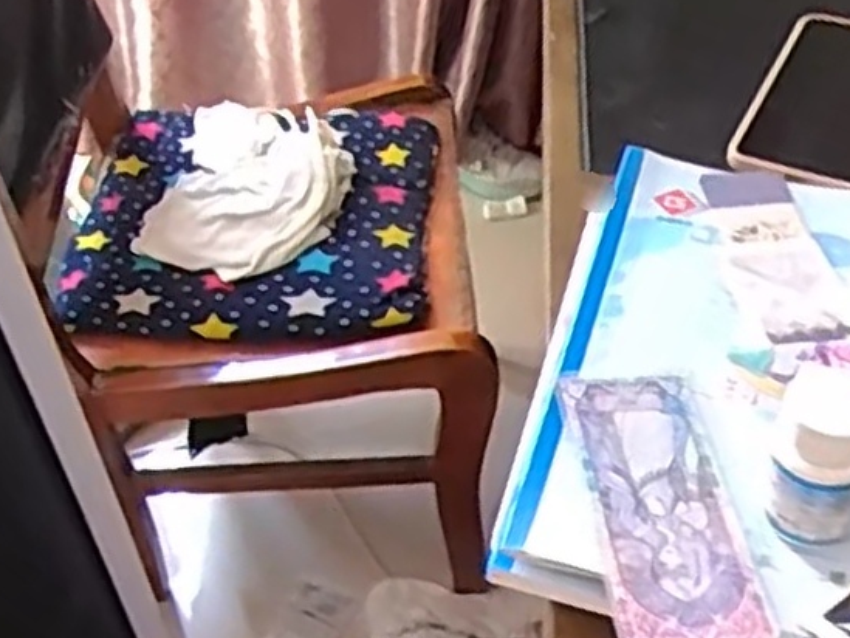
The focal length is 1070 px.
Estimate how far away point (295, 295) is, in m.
1.121
